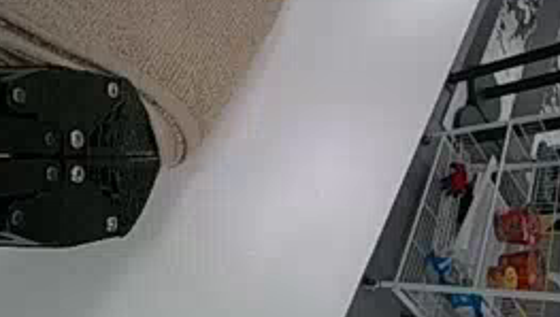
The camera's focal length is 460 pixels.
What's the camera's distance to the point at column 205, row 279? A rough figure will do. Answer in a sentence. The estimated depth of the point at column 205, row 279 from the camera is 267 millimetres.
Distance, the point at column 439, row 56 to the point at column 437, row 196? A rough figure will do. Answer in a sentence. The point at column 437, row 196 lies at a distance from the point at column 439, row 56 of about 1381 millimetres.
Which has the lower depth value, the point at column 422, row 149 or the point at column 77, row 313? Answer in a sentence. Weighing the point at column 422, row 149 against the point at column 77, row 313 for camera distance, the nearer is the point at column 77, row 313.
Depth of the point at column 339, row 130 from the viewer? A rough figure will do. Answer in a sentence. The depth at the point at column 339, row 130 is 357 millimetres.
